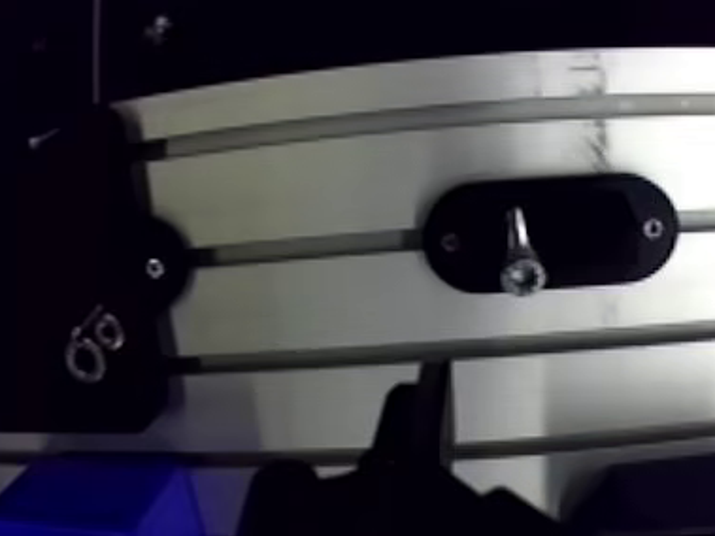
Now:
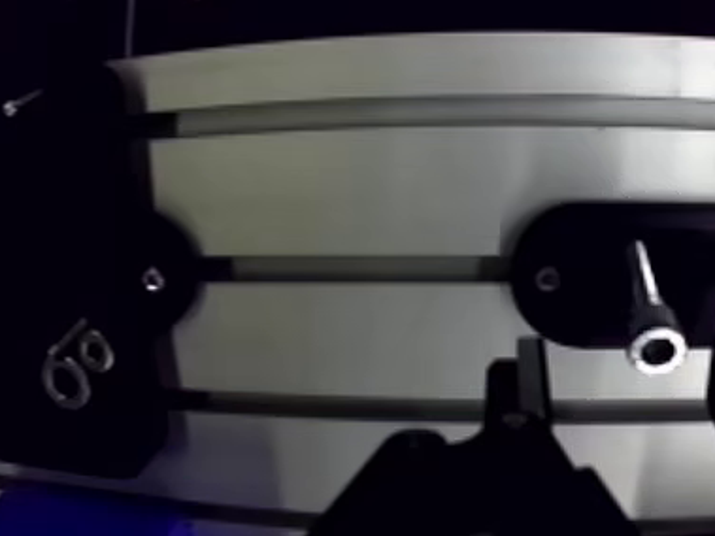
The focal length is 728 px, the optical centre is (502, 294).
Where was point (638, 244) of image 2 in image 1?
[516, 209]
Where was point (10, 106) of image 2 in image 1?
[33, 142]
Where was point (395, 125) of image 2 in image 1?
[330, 137]
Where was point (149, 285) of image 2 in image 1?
[152, 272]
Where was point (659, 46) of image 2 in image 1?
[523, 59]
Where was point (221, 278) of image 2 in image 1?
[207, 263]
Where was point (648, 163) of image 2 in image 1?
[521, 149]
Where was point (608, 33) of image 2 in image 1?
[483, 53]
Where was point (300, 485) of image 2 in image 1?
[277, 430]
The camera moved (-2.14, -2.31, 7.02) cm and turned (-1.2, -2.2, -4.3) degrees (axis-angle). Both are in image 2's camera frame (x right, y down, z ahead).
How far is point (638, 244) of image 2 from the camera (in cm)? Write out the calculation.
Match in image 1: (516, 209)
Lens distortion: small
With the camera's turn undone = (516, 209) rotated by (1.2, 2.2, 4.3) degrees = (551, 196)
Disparity in x = 551 − 638 = -87 px
Pixels from centre = 551 − 502 = 49 px
Depth = (focal length × move right − pixels from centre × move ahead) ÷ disparity = (728 × (-2.14) − 49 × 7.02) ÷ (-87) = (-1557.92 − 343.98) ÷ (-87) = -1901.9 ÷ (-87) = 21.9 cm
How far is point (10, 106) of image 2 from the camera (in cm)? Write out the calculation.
Match in image 1: (33, 142)
Lens distortion: too large to triangulate
Estimated depth ≈ 20.5 cm
